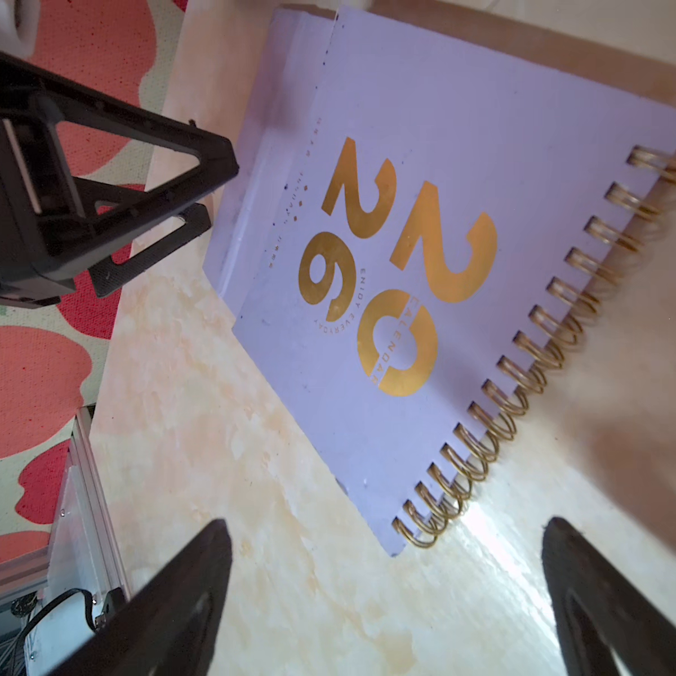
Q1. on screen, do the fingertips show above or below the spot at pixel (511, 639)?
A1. above

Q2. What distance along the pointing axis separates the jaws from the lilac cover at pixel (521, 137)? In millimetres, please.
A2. 62

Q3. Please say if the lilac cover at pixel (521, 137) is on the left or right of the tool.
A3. right

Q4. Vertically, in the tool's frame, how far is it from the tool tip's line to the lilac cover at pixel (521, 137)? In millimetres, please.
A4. up by 85

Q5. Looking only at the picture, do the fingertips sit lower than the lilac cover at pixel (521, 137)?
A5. yes

